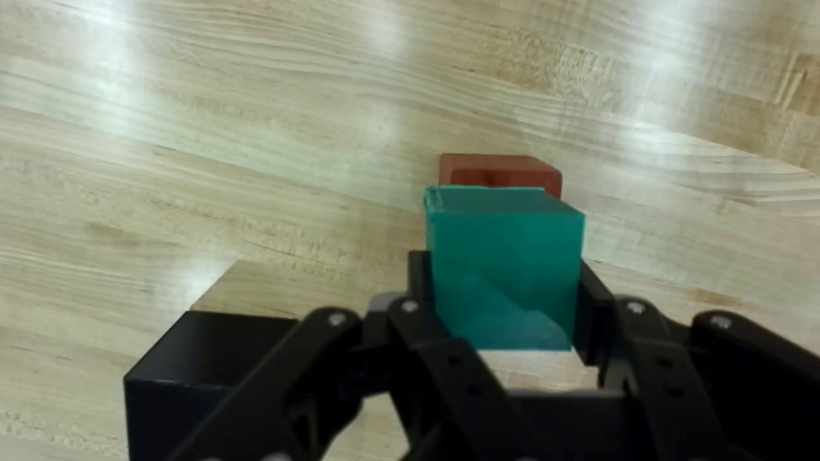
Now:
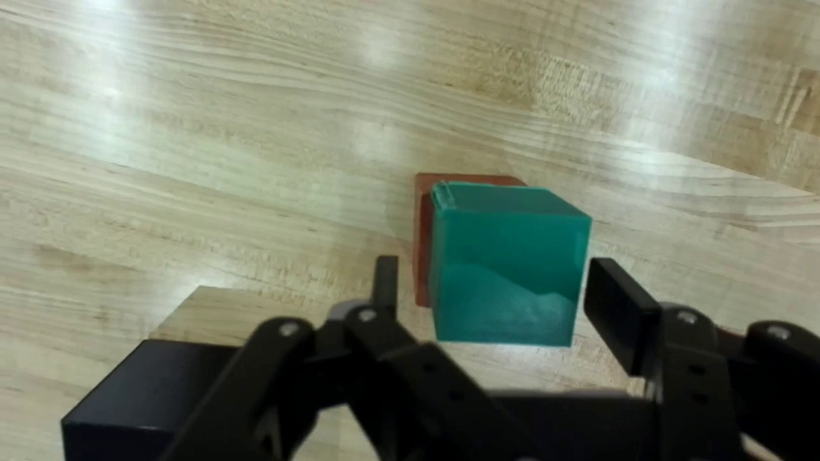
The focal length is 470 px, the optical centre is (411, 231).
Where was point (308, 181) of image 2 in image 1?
[340, 161]
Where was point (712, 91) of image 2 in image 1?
[715, 75]
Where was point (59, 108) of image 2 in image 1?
[110, 94]
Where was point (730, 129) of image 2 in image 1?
[732, 110]
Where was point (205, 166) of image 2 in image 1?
[245, 148]
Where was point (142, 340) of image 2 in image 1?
[184, 312]
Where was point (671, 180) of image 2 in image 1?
[676, 158]
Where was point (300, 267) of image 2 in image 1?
[332, 242]
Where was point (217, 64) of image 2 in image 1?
[257, 52]
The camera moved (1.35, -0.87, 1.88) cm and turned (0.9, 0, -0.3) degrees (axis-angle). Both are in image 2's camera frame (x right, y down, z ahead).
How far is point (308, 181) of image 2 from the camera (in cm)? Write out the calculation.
Same point in image 1: (340, 161)
Lens distortion: small
Without the rotation = (340, 161) rotated by (-0.9, 0, 0.3) degrees = (341, 168)
Shift in x = 341 - 308 = 33 px
Pixels from centre = 341 - 411 = -70 px
Depth = (focal length * move right - pixels from centre * move ahead) / shift = (470 * 1.35 - (-70) * 1.88) / 33 = (634.5 - (-131.6)) / 33 = 766.1 / 33 = 23.2 cm
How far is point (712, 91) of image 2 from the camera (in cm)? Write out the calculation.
Same point in image 1: (715, 75)
Lens distortion: small
Without the rotation = (715, 75) rotated by (-0.9, 0, 0.3) degrees = (714, 85)
Shift in y = 85 - 91 = -6 px, too small to triangulate
Estimated depth ≈ 22.2 cm
